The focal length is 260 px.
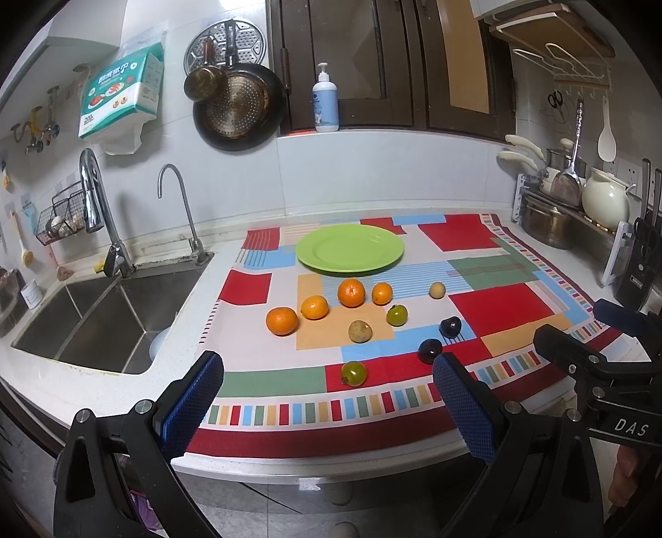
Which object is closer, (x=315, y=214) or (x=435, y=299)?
(x=435, y=299)

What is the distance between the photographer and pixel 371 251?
1.663 ft

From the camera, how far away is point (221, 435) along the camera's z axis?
0.677 ft

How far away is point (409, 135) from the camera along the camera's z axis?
0.539 metres

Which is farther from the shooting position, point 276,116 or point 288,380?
point 276,116

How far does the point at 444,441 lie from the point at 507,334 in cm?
19.1

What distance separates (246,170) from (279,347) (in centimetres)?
45.6

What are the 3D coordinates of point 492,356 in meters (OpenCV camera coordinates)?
(0.206, 0.096, 0.261)

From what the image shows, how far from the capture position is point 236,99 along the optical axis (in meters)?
0.428

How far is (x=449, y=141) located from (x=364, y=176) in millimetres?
257

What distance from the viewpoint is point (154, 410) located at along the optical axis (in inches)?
2.41

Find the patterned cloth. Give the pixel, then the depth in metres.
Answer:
(497,306), 0.339 metres

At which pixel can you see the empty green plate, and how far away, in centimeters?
(350, 248), 52.4 centimeters

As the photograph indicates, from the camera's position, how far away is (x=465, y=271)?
0.430 meters

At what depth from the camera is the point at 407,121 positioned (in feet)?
1.883

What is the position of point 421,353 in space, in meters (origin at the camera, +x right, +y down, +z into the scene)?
(0.106, 0.083, 0.267)

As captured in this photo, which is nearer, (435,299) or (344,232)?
(435,299)

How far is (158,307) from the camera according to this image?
23.56 inches

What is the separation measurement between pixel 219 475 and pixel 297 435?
0.092m
